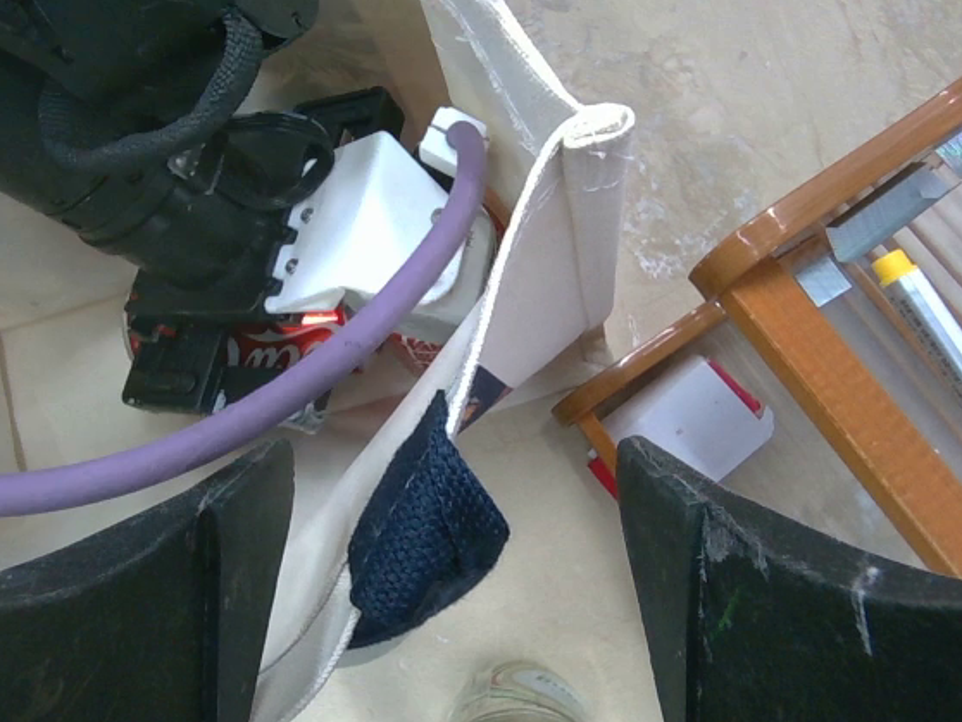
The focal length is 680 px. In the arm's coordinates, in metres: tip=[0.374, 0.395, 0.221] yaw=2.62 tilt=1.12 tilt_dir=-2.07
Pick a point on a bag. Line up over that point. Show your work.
Bag: at (9, 309)
Where the gripper would land: (454, 449)
Error right in the image ≈ -0.250 m
Error up in the image ≈ 0.100 m
Image right, in the arm's axes = (cos(yaw), sin(yaw)) = (cos(2.62), sin(2.62)) = (-0.867, 0.498)
Image up, in the arm's axes = (-sin(yaw), cos(yaw)) = (-0.498, -0.867)
Move = error right × image right + error up × image up = -0.250 × (-0.867, 0.498) + 0.100 × (-0.498, -0.867) = (0.167, -0.211) m
Goal = tip + move = (0.374, 0.395) + (0.167, -0.211) = (0.541, 0.184) m
Length of the move = √(0.167² + (-0.211)²) = 0.269 m
Lined up before the move (within 0.02 m)? 0.269 ≥ 0.02, so no
